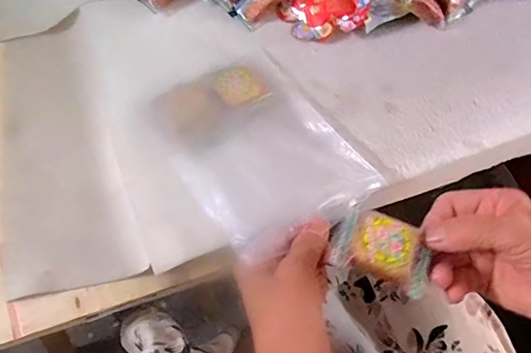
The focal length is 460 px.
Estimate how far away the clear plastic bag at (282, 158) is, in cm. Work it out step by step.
Opposite edges: (215, 70), (335, 219)
Actual size ≈ 15.7 cm
Size in pixels = √((335 − 215)² + (219 − 70)²) = 191 px
Depth = focal length × actual size / size in pixels = 460 × 15.7 / 191 = 37.8 cm
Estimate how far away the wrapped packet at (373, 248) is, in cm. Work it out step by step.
Opposite edges: (331, 229), (429, 269)
Actual size ≈ 6.9 cm
Size in pixels = √((429 − 331)² + (269 − 229)²) = 106 px
Depth = focal length × actual size / size in pixels = 460 × 6.9 / 106 = 29.9 cm
